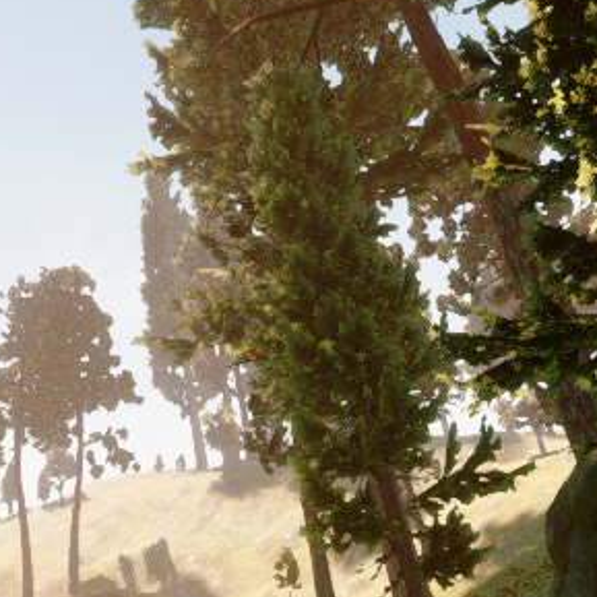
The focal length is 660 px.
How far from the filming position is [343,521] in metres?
20.1

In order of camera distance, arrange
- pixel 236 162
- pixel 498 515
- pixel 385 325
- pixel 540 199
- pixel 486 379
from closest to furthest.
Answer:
pixel 486 379 < pixel 540 199 < pixel 385 325 < pixel 236 162 < pixel 498 515

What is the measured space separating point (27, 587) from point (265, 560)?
23251 mm

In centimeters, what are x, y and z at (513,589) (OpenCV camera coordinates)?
(1014, 1384, 3183)

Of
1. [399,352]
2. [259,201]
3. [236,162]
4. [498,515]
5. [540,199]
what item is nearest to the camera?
[540,199]

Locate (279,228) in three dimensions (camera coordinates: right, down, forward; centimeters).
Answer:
(-71, -251, 2365)

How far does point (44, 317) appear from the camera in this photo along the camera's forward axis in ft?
239

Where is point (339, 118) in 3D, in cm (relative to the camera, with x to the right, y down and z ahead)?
(200, -896, 3306)

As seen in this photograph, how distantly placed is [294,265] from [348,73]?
67.6 feet

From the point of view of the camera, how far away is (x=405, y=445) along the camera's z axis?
21038mm

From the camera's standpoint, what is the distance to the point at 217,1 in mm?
34565

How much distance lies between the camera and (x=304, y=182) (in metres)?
25.1

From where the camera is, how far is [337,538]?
2021cm

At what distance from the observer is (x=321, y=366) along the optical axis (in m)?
20.3

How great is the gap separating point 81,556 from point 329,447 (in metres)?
65.9

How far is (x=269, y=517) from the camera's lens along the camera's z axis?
247 ft

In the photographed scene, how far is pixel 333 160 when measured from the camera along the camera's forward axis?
80.4ft

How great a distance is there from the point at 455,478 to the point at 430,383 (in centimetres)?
2514

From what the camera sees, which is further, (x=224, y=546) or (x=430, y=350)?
(x=224, y=546)

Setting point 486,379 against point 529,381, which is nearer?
point 486,379

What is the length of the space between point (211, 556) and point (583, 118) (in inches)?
2626

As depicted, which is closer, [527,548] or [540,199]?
[540,199]

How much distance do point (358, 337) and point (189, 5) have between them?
24.5m
